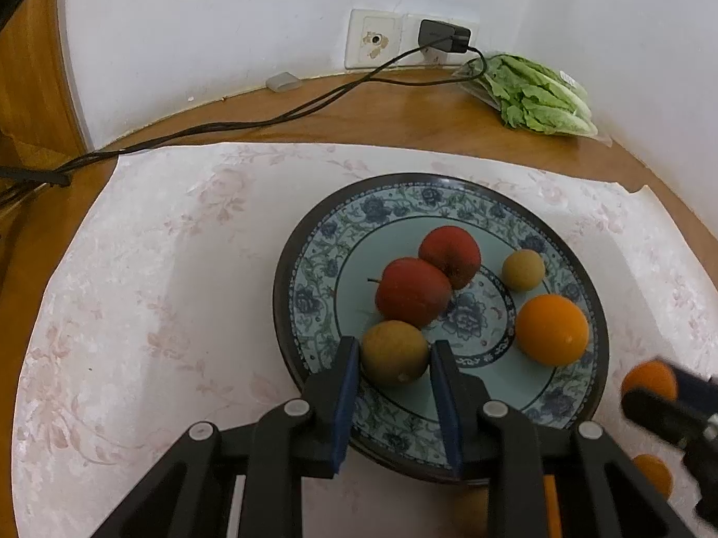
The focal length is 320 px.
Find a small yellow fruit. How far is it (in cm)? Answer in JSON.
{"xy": [394, 348], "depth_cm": 11.3}
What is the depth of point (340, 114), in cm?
28.5
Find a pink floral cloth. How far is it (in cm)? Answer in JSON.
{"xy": [154, 332], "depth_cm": 12.0}
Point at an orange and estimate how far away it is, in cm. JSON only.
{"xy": [550, 327], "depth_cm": 13.1}
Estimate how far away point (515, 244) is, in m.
0.192
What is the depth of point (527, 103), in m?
0.349
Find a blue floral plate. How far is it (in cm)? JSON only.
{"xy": [374, 222], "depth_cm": 18.0}
